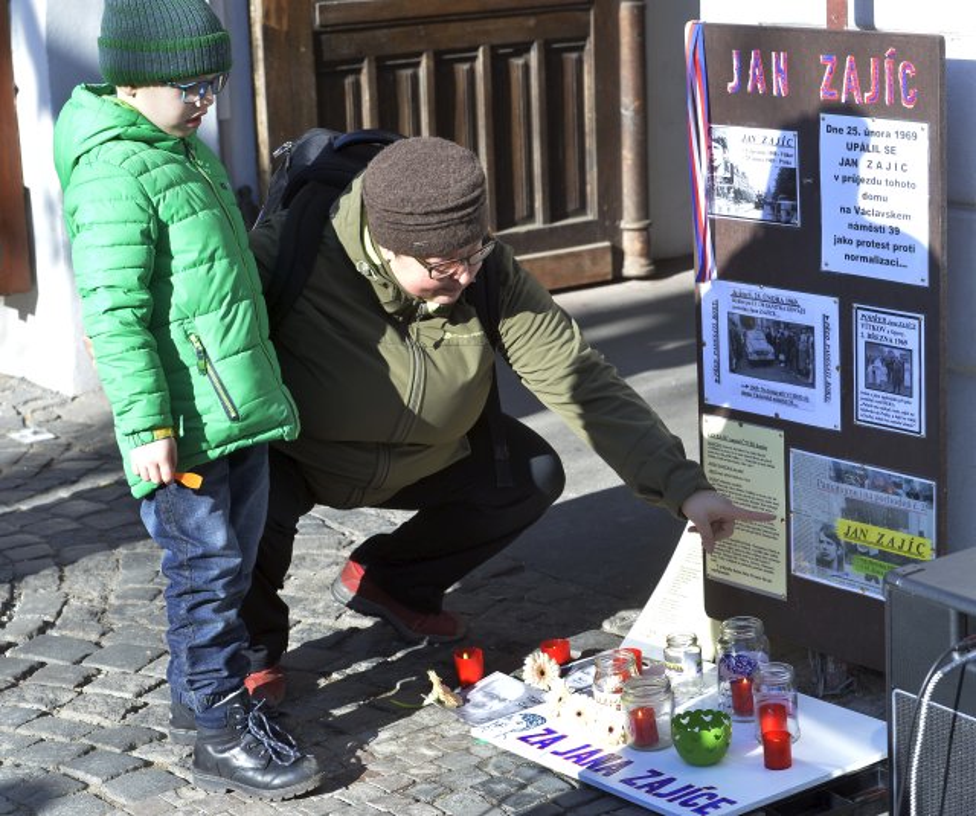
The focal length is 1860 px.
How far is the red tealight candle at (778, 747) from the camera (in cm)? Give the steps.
Opposite edges: (776, 729), (776, 771)
True size ≈ 8.3 cm
Apparent size = 771 - 729 = 42 px
Distance from the camera = focal length · true size / apparent size = 1860 · 8.3 / 42 = 367.6 cm
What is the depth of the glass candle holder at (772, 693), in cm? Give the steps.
Opposite edges: (787, 663), (792, 741)
True size ≈ 16.5 cm
Apparent size = √((792 - 787)² + (741 - 663)²) = 78 px
Distance from the camera = focal length · true size / apparent size = 1860 · 16.5 / 78 = 393.5 cm
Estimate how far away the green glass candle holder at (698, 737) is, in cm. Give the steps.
Opposite edges: (672, 735), (731, 735)
True size ≈ 12.1 cm
Apparent size = 731 - 672 = 59 px
Distance from the camera = focal length · true size / apparent size = 1860 · 12.1 / 59 = 381.5 cm
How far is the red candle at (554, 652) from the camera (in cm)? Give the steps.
Opposite edges: (539, 648), (571, 648)
True size ≈ 7.5 cm
Apparent size = 571 - 539 = 32 px
Distance from the camera = focal length · true size / apparent size = 1860 · 7.5 / 32 = 435.9 cm
